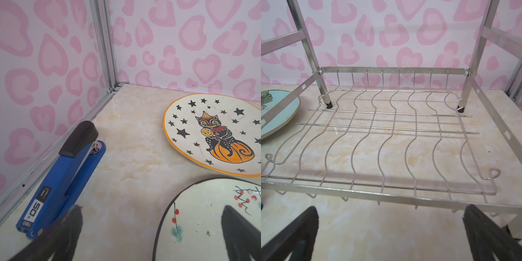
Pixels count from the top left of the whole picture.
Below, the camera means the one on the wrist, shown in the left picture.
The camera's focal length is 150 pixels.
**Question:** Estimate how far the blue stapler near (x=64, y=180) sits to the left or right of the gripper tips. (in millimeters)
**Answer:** Should be 107 mm to the left.

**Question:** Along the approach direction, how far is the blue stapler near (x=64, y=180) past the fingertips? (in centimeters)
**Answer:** Something like 7.9 cm.

